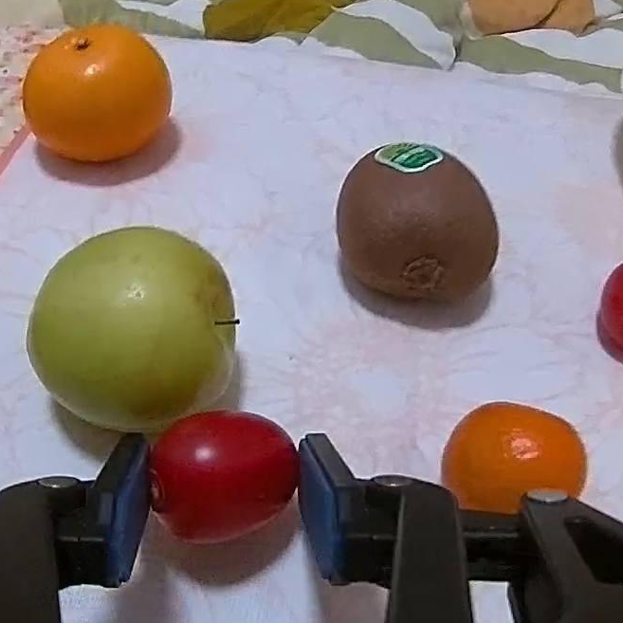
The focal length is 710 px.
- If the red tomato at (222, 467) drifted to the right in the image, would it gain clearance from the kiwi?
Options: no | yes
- no
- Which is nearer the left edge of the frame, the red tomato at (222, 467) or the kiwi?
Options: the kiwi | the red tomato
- the red tomato
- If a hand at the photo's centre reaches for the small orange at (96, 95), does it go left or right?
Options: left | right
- left
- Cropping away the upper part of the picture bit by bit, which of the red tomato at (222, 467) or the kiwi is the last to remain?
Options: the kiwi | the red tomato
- the red tomato
